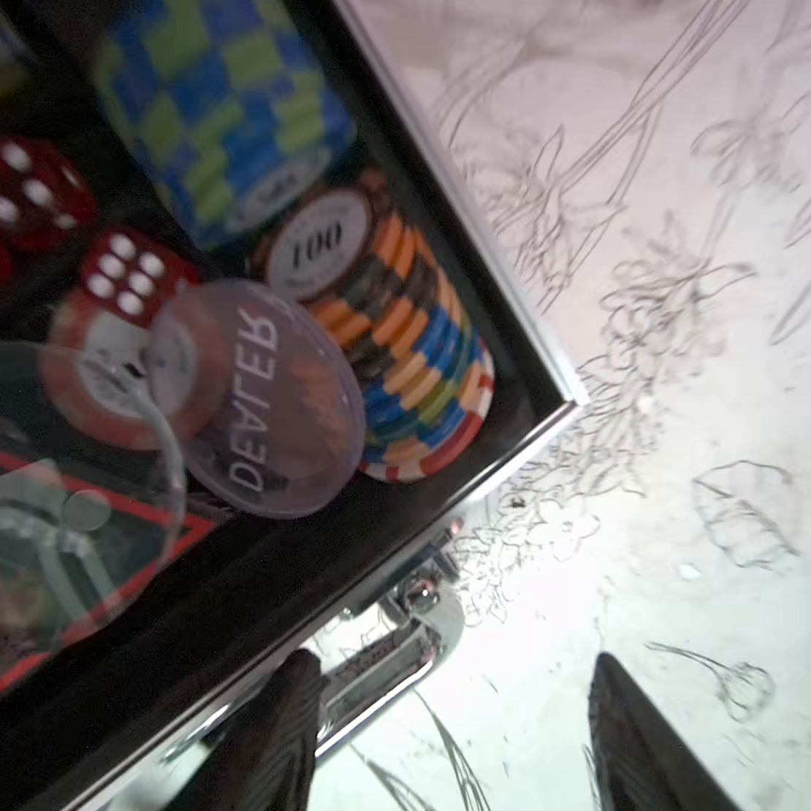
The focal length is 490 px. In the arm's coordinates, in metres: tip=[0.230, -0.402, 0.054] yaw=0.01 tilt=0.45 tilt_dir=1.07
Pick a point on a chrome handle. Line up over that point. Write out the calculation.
Chrome handle: at (400, 656)
Where the gripper would land: (420, 580)
Offset right in the picture ~ -0.006 m
Offset up in the picture ~ -0.022 m
Picture right, in the arm's axes = (cos(yaw), sin(yaw)) = (cos(0.01), sin(0.01)) = (1.000, 0.010)
Picture up, in the arm's axes = (-sin(yaw), cos(yaw)) = (-0.010, 1.000)
Move = offset right * picture right + offset up * picture up = -0.006 * (1.000, 0.010) + (-0.022) * (-0.010, 1.000) = (-0.006, -0.022) m
Target = tip + move = (0.230, -0.402) + (-0.006, -0.022) = (0.224, -0.424) m
Distance to move = sqrt((-0.006)**2 + (-0.022)**2) = 0.023 m
Lined up before the move (within 0.02 m)? 0.023 >= 0.02, so no
